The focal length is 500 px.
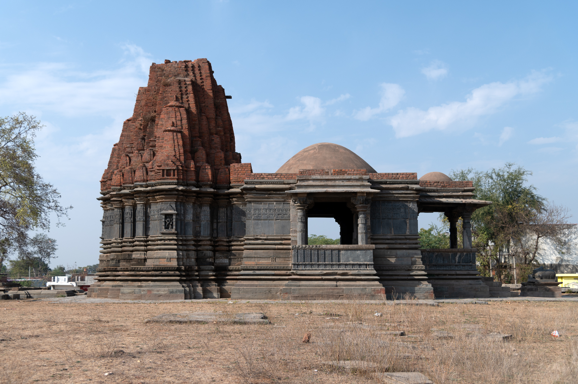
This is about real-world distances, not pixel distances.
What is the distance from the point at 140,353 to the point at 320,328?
3.34 m

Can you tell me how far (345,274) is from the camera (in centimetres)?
1762

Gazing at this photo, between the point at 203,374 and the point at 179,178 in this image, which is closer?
the point at 203,374

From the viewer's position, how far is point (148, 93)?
23.0m

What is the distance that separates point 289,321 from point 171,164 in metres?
10.3

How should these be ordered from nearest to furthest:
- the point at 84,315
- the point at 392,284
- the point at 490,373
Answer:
the point at 490,373, the point at 84,315, the point at 392,284

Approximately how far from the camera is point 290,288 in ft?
57.6

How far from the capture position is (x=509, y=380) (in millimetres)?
5578

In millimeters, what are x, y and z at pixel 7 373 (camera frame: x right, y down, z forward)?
(-3221, 2082, 5762)

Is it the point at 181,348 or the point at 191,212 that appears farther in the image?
the point at 191,212

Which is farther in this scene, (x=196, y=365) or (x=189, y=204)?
(x=189, y=204)

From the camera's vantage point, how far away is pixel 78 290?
27.6 meters

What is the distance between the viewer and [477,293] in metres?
19.4

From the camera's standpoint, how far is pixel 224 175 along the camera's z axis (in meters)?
20.7

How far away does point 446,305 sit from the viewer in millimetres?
15414

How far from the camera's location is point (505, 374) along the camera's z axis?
5.58m

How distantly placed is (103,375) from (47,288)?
83.0 ft

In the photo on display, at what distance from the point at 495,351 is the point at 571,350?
1.58 meters

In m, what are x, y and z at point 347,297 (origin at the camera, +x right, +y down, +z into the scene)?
(1.99, 3.60, 17.20)

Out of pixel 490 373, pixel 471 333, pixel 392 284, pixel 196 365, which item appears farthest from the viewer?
pixel 392 284

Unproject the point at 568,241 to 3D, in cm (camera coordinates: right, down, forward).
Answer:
(2041, 362, 3669)

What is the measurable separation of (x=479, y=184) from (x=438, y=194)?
67.9 feet

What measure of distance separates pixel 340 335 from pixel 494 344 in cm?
214
